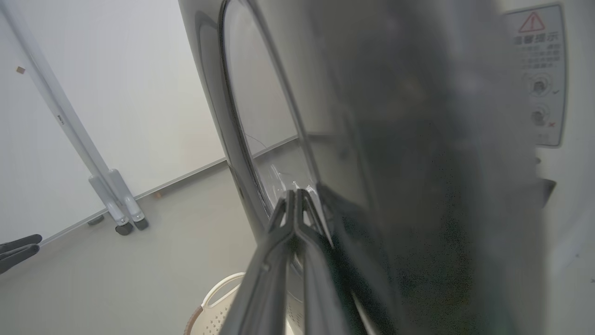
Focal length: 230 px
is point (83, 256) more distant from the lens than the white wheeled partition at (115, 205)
no
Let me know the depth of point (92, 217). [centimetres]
It's about 102.0 cm away.
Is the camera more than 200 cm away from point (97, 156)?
no
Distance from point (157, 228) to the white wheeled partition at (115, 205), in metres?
Roughly 0.331 m.
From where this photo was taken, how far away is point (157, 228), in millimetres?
About 897 mm from the camera.
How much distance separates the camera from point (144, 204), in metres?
1.062 m or so.
